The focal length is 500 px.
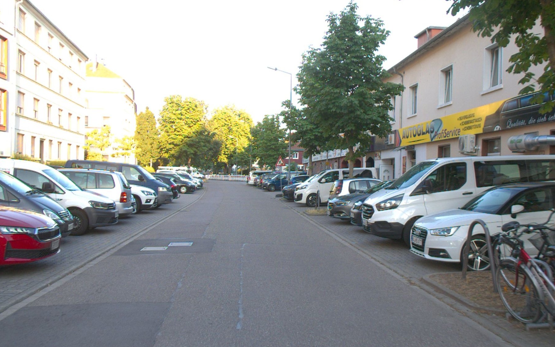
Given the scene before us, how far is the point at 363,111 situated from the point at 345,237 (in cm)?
923

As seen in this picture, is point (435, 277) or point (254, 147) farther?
point (254, 147)

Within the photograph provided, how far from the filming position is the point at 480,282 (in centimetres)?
721

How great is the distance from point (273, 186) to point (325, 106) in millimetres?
28357

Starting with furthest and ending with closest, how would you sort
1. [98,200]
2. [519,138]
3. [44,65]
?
[44,65] > [519,138] > [98,200]

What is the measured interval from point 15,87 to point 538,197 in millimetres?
37755

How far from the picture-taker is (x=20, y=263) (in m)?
7.50

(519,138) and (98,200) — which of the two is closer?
(98,200)

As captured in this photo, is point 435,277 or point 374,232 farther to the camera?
point 374,232

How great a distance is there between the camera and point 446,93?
24.2 m

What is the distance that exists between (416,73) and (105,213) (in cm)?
1991

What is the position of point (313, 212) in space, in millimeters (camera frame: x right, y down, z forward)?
(1556, 1596, 21628)

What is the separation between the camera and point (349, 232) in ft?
48.8

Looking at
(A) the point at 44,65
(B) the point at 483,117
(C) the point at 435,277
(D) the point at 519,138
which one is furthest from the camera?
(A) the point at 44,65

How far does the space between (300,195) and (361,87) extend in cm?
746

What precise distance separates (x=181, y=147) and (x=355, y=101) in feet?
111

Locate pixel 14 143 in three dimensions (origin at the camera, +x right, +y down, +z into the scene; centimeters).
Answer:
(-1950, -213, 3712)

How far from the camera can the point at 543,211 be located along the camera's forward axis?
851 cm

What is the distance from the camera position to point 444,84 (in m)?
24.2

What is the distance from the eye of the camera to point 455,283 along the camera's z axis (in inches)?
292

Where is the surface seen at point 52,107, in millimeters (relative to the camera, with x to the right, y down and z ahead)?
(-20706, -5784, 46090)

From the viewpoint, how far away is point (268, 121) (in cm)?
5965

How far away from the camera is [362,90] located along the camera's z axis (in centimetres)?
1995
